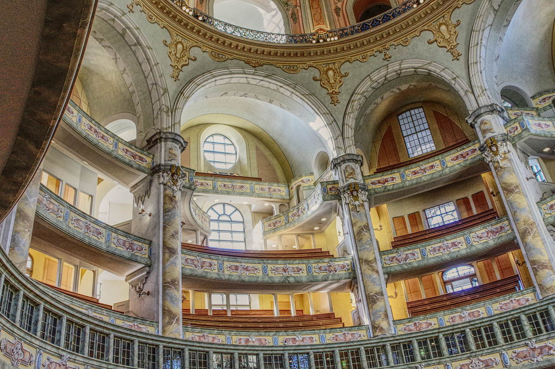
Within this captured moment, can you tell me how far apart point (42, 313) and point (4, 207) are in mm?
7195

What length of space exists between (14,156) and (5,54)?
126 centimetres

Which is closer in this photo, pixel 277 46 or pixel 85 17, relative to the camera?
pixel 85 17

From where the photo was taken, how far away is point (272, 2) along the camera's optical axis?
2628cm

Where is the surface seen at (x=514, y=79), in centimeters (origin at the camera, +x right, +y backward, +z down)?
(1076, -2356, -478)

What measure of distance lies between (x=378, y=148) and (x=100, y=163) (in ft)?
46.7

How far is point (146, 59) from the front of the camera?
66.0ft

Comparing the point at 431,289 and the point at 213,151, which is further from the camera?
the point at 213,151

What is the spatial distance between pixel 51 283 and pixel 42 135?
14411mm

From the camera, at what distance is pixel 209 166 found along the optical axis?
2781 cm

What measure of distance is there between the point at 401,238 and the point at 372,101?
6.64 metres

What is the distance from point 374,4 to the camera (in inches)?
1083

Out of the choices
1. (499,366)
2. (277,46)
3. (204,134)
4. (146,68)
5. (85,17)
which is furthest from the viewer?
(204,134)

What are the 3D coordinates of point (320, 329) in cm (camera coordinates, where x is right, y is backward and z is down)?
(154, -1852, 514)

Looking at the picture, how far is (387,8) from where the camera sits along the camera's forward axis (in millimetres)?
27344

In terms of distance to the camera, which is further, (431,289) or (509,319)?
(431,289)

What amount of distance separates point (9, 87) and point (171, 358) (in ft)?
40.2

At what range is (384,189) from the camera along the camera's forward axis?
22.6 metres

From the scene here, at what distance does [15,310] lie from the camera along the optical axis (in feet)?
34.1

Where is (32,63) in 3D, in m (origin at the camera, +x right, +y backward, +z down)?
(-1.91, -4.04, -0.94)

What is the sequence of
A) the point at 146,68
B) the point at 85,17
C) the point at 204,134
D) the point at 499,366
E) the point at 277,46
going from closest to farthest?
1. the point at 85,17
2. the point at 499,366
3. the point at 146,68
4. the point at 277,46
5. the point at 204,134

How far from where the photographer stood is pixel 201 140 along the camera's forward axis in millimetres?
27993

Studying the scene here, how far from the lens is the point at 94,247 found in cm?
1593
